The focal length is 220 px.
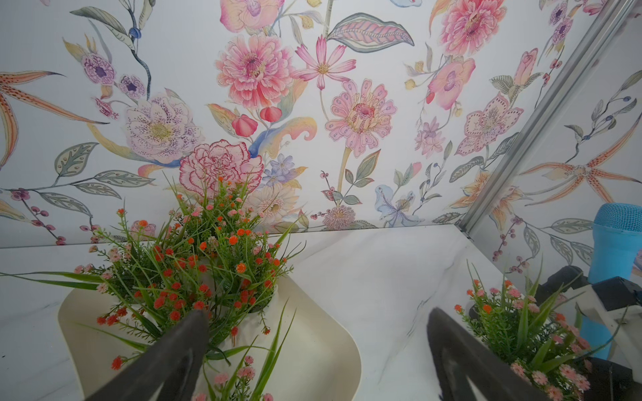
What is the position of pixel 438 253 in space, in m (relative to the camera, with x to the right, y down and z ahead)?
(0.328, 0.148, 0.611)

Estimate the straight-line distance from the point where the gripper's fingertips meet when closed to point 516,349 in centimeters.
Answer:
28.4

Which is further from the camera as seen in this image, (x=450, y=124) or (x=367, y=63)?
(x=450, y=124)

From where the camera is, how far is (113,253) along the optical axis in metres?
0.272

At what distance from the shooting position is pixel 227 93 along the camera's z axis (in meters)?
0.375

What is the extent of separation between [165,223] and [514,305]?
1.998 feet

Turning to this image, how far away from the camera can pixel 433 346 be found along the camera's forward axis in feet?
0.304

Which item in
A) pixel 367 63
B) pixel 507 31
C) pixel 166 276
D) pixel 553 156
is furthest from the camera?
pixel 553 156

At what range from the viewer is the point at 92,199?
418mm

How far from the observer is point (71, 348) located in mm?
261

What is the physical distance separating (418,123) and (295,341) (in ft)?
1.559

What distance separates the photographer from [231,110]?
0.390 metres

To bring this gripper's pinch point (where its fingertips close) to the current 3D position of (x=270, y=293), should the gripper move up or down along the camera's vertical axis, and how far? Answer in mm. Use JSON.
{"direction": "down", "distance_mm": 71}

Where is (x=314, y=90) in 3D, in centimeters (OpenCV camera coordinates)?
(-0.6, -17.7, 40.6)

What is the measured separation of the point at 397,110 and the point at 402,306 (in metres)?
0.381

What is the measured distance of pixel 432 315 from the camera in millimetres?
95

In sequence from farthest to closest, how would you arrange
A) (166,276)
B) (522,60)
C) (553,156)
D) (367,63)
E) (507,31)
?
(553,156) > (522,60) > (507,31) > (367,63) > (166,276)

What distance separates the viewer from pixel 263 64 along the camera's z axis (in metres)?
0.366

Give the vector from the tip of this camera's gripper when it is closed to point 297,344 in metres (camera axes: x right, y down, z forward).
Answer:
(-0.034, 0.179, 0.276)

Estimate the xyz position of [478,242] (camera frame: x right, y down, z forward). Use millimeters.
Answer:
(523, 142, 731)

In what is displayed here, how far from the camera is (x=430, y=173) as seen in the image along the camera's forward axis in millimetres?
593

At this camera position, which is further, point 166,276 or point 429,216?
point 429,216

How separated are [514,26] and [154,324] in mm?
743

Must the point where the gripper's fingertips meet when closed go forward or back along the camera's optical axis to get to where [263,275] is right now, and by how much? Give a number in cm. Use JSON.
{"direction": "forward", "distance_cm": 18.8}

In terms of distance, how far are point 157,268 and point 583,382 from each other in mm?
444

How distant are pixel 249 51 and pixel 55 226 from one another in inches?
18.99

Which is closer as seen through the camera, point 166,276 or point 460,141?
point 166,276
